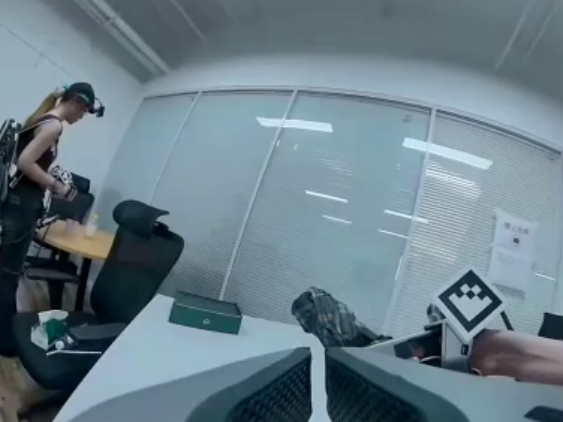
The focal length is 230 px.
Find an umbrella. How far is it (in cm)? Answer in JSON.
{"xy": [330, 315], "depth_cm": 30.0}
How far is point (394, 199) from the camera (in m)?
1.357
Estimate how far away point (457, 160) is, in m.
1.310
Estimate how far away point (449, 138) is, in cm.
134.3
